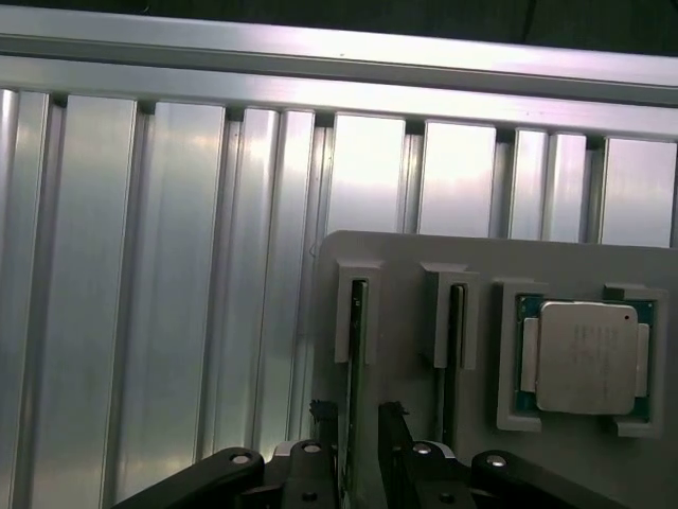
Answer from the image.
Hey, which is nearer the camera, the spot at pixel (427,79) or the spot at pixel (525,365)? The spot at pixel (525,365) is closer to the camera.
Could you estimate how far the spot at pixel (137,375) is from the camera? 18.4 centimeters, roughly.
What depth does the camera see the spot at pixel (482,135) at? I'd estimate 18.4 centimeters.
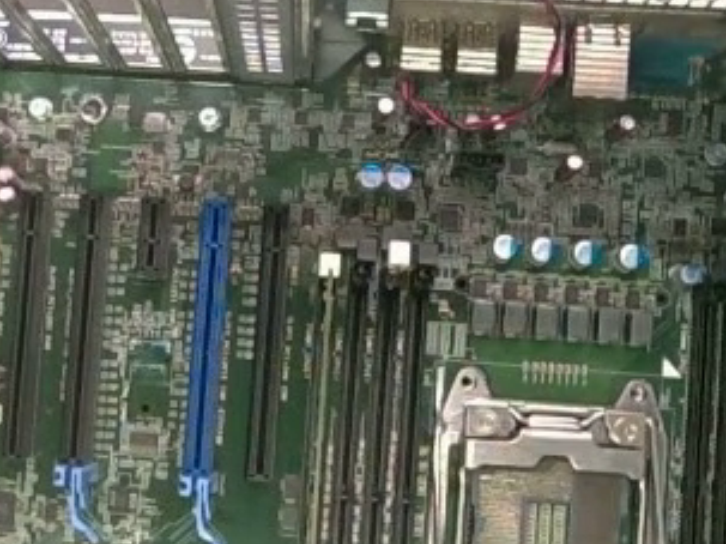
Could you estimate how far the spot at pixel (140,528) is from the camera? 30.6 centimeters, roughly.
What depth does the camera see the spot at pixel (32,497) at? I'd estimate 30.5 centimeters.
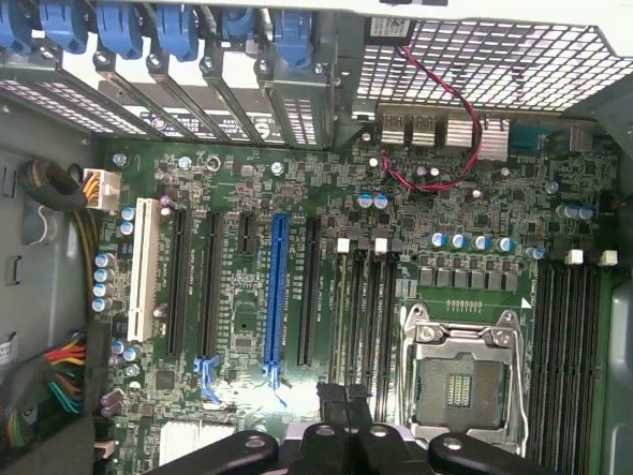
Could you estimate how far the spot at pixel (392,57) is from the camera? 17.2 centimeters, roughly.
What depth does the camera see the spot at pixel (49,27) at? I'd estimate 14.6 centimeters.
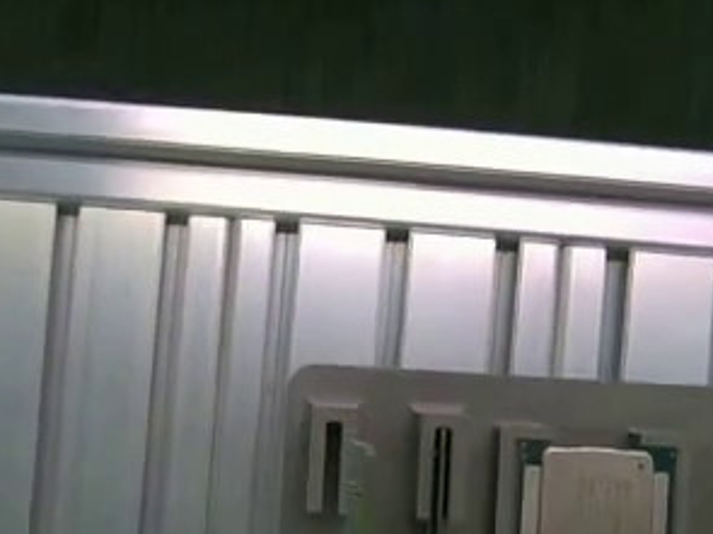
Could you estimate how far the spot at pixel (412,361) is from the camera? 34.1 centimeters, roughly.
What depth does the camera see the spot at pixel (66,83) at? I'd estimate 121.2 centimeters.
